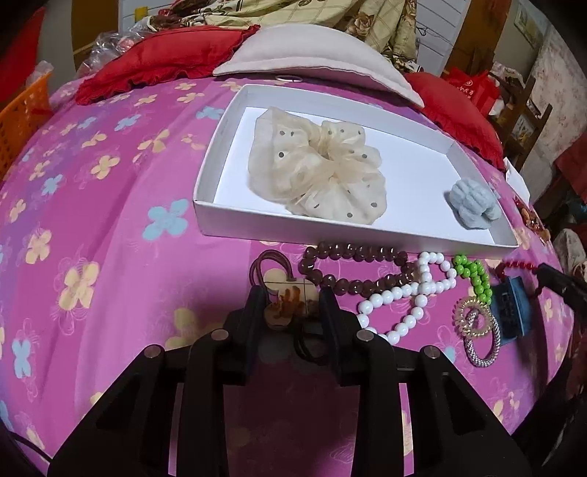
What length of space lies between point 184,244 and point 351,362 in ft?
0.399

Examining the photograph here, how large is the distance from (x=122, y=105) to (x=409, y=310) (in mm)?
456

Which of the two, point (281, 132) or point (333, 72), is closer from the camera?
point (281, 132)

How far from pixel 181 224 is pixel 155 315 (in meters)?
0.066

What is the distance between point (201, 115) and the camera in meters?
0.227

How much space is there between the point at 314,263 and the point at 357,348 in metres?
0.079

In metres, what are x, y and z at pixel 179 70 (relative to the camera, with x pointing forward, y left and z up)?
(0.299, 0.209, 0.321)

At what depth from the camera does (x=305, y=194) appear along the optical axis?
5.66 inches

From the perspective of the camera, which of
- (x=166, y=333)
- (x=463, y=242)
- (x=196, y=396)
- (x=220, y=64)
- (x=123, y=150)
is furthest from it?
(x=220, y=64)

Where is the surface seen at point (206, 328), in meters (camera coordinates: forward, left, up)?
(0.113, 0.046, -0.049)

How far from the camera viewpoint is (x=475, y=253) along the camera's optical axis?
0.170m

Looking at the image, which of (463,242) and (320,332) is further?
(463,242)

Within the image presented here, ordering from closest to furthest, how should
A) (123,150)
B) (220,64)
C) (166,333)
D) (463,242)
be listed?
(166,333) → (463,242) → (123,150) → (220,64)

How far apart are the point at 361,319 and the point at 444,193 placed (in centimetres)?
21.0

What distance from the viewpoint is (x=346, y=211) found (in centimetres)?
14.5

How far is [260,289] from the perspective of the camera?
11.2 centimetres

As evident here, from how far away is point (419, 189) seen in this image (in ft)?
0.713

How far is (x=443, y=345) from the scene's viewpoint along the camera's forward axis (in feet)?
0.414

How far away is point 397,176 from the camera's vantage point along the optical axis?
22.0 centimetres

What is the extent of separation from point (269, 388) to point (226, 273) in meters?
0.072

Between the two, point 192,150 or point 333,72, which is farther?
point 333,72

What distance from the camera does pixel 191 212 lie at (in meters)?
0.152

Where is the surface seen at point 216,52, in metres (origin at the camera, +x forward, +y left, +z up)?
(0.306, 0.143, 0.361)
